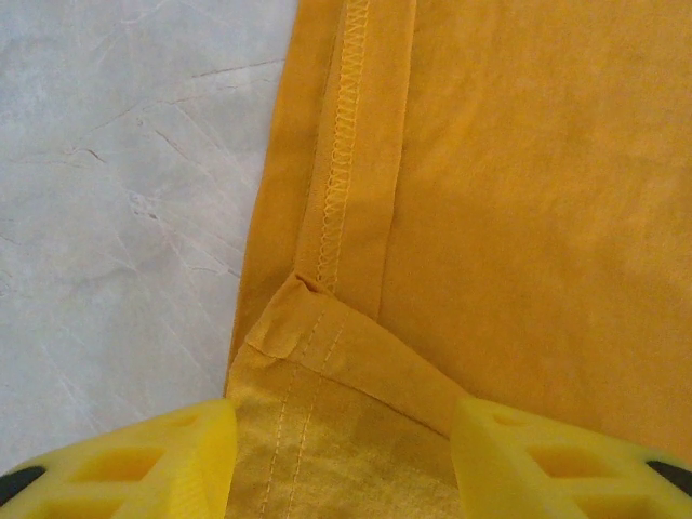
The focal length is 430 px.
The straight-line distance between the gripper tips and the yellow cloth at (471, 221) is 2.9 inches.
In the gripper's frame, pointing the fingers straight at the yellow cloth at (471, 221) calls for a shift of 1.6 inches right and 1.0 inches up.
